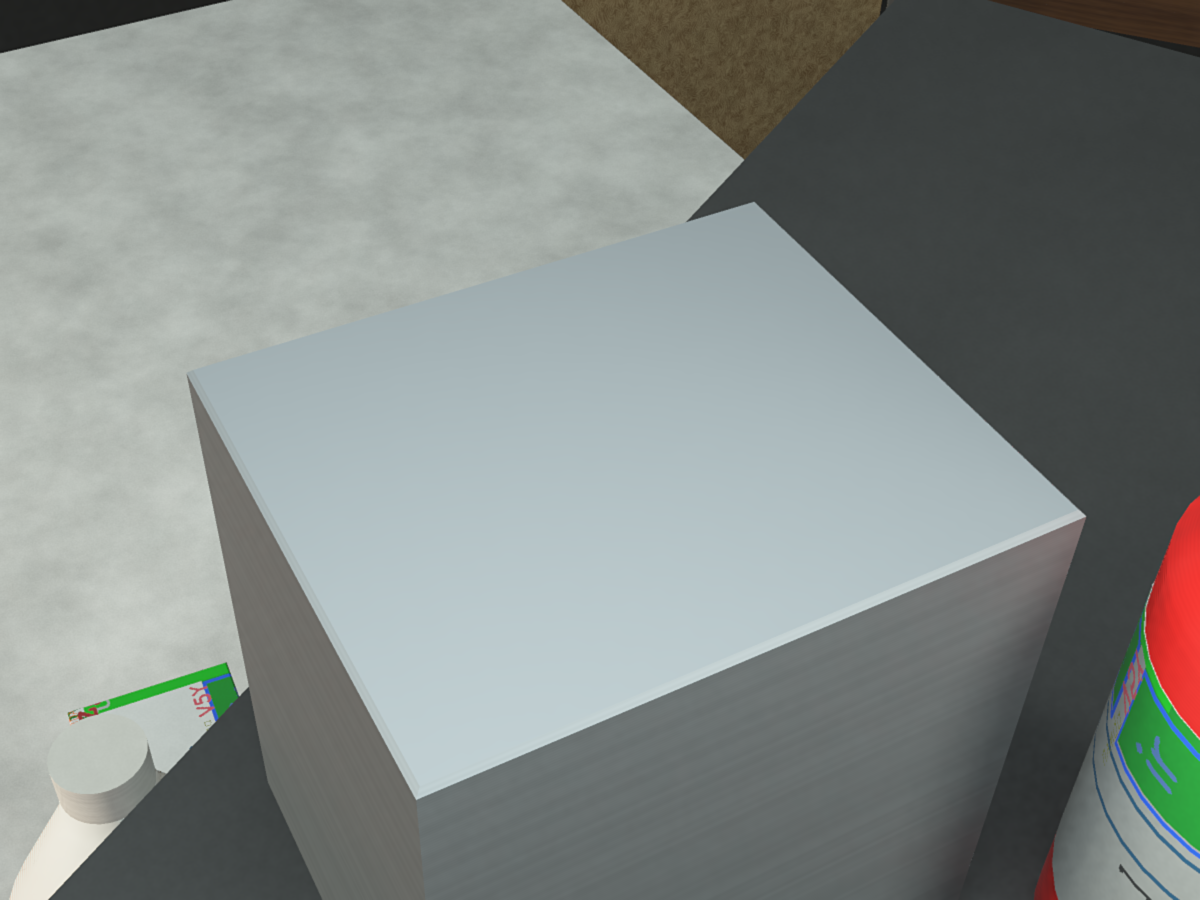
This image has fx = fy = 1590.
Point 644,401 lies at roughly 20.4 cm from the camera.
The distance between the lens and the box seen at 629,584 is 18.1 cm.
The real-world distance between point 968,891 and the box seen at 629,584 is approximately 11.1 cm.
